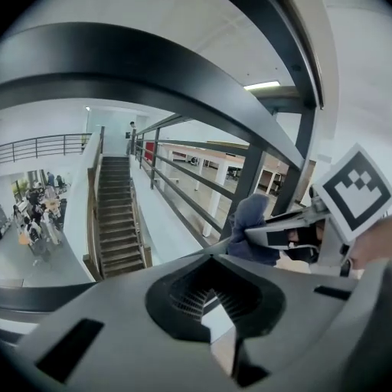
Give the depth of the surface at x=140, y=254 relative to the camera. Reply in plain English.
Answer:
In this image, the depth of the surface at x=140, y=254 is roughly 328.7 cm.
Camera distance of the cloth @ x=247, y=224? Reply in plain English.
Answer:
The camera is separated from the cloth @ x=247, y=224 by 17.4 cm.
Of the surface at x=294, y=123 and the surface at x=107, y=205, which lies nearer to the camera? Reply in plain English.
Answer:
Between the surface at x=107, y=205 and the surface at x=294, y=123, the nearer to the camera turns out to be the surface at x=294, y=123.
